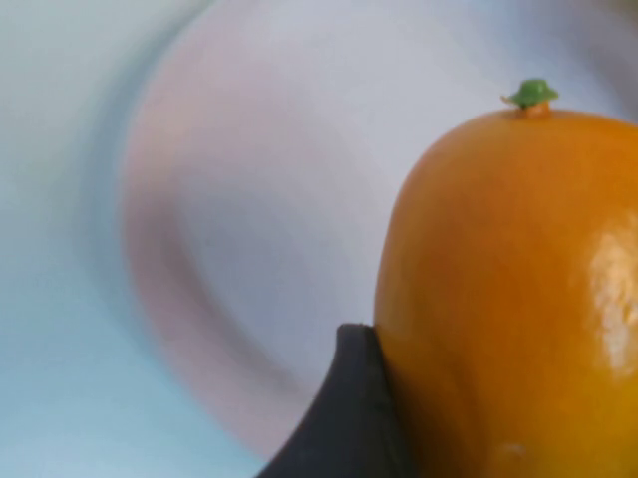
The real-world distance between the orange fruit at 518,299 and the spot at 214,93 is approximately fourteen centimetres.
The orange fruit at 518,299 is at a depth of eight centimetres.
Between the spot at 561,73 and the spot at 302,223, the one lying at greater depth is the spot at 302,223.
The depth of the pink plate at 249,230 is twenty-one centimetres.
